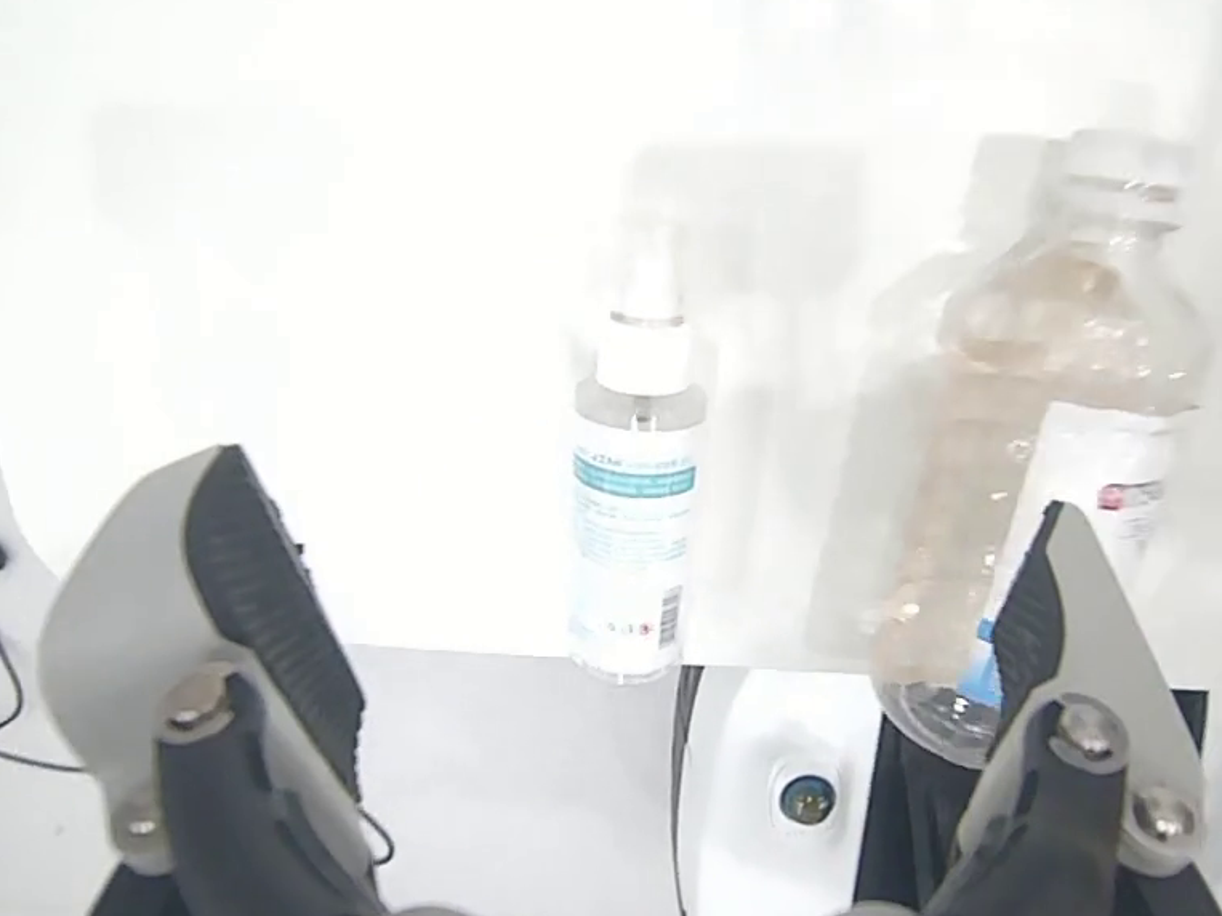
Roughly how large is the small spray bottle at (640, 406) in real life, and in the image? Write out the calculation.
True size ≈ 14.0 cm
Edge pixels: (631, 681), (646, 225)
Size in the image = √((646 − 631)² + (681 − 225)²) = 456 px
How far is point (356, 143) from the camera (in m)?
0.213
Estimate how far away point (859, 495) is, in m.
0.261
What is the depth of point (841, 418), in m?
0.250
